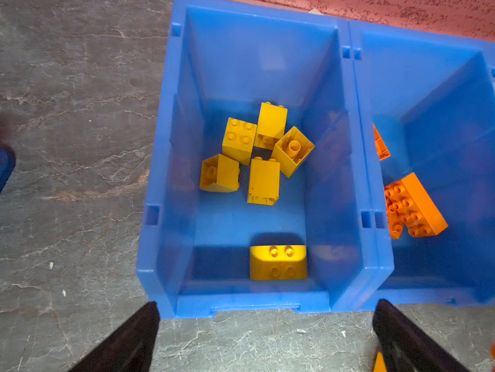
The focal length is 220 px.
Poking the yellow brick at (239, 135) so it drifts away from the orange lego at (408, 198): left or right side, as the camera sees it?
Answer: right
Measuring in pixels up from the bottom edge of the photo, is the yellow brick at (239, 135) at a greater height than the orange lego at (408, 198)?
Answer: yes
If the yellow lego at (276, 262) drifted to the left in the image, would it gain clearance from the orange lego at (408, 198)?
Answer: yes
